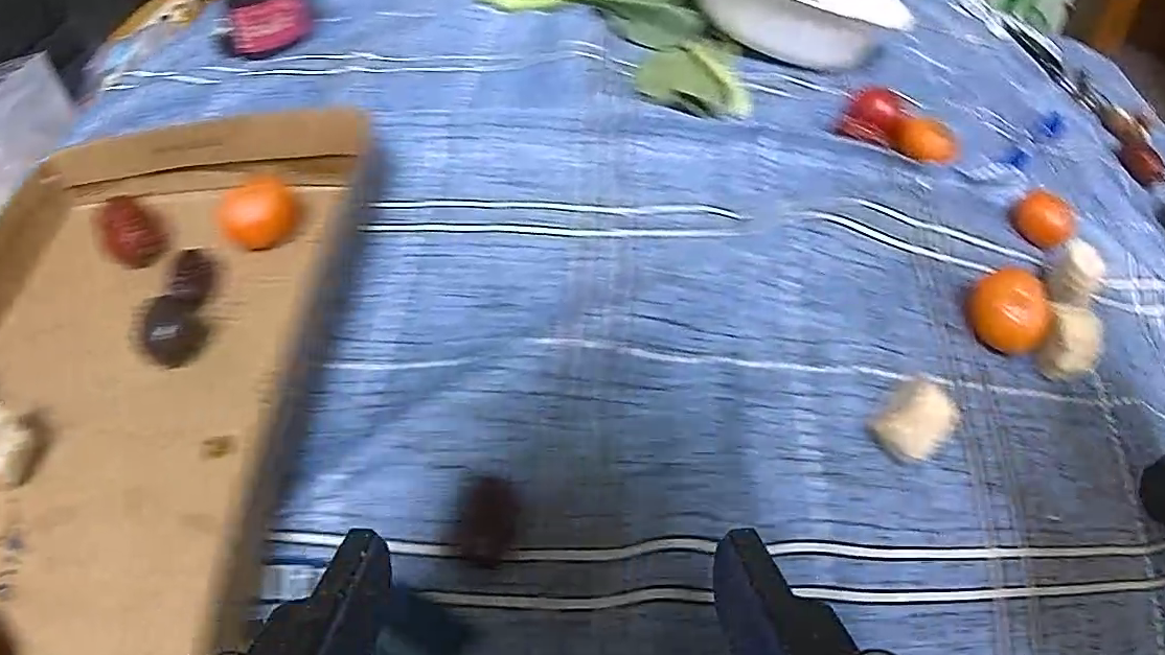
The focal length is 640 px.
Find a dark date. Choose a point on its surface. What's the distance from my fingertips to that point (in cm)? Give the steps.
Where the fingertips would meet: at (552, 538), depth ≈ 13.1 cm
Dark date: at (487, 518), depth ≈ 17.9 cm
Forward = object depth − fingertip depth = 17.9 − 13.1 = 4.8 cm
Right of the fingertips ≈ -1.9 cm
Down from the fingertips ≈ 0.7 cm
Total distance = √(forward² + right² + down²) = √(4.8² + (-1.9)² + 0.7²) = 5.2 cm
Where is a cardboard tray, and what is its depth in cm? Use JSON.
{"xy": [307, 338], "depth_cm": 19.9}
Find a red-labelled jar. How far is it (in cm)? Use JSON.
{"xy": [266, 20], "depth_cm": 34.1}
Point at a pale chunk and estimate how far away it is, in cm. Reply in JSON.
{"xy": [914, 419], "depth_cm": 18.3}
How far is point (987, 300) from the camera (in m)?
0.216
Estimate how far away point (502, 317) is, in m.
0.230
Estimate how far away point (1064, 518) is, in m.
0.179
